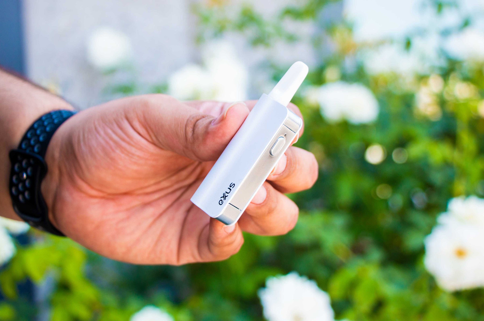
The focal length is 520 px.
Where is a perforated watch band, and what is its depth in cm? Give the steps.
Location: (34, 170)
Edges: (27, 222), (41, 116)
Size in the image = √((41 - 27)² + (222 - 116)²) = 107 px
Real size ≈ 6.8 cm
Depth = focal length · real size / size in the image = 520 · 6.8 / 107 = 33.0 cm
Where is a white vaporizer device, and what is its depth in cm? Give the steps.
Location: (251, 151)
Edges: (211, 215), (307, 66)
Size in the image = √((307 - 211)² + (215 - 66)²) = 177 px
Real size ≈ 8.7 cm
Depth = focal length · real size / size in the image = 520 · 8.7 / 177 = 25.6 cm
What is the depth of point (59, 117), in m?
0.344
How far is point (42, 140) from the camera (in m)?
0.335
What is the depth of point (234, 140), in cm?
26.0
